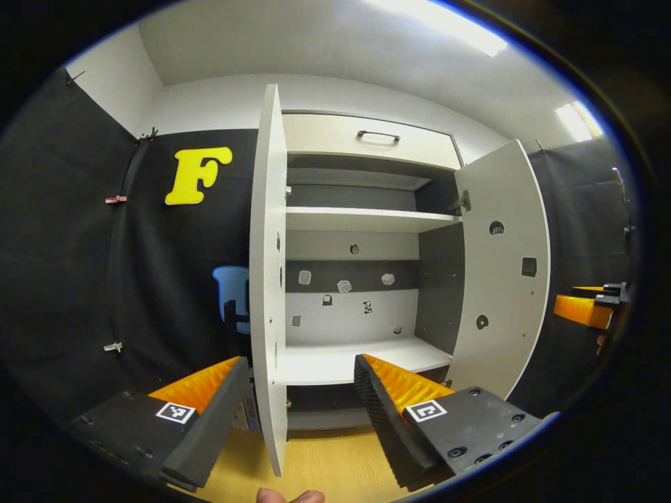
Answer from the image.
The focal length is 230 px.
Input: I need the actual distance from the spot at pixel (321, 128) to the spot at pixel (368, 215), not the on-screen one. I need it in m.
Output: approximately 0.266 m
Input: The spot at pixel (351, 282) closer than the spot at pixel (397, 142)? Answer yes or no.
Output: no
Input: What's the distance from my viewpoint to the spot at pixel (166, 111), in m?
Output: approximately 0.709 m
Input: What distance separates the spot at pixel (203, 116) from the camera, in m?
Output: approximately 0.774 m
Input: Less than 1 m between the lens and the spot at pixel (321, 128)? Answer yes or no.
Output: yes
Input: Can you measure the spot at pixel (351, 282) to the spot at pixel (120, 183), in m?
Output: approximately 1.036 m
